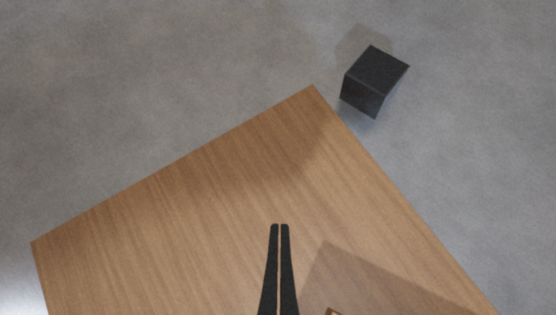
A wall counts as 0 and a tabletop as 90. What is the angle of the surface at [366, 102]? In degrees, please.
0
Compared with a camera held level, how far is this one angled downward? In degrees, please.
67
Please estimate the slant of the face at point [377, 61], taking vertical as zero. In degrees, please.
90
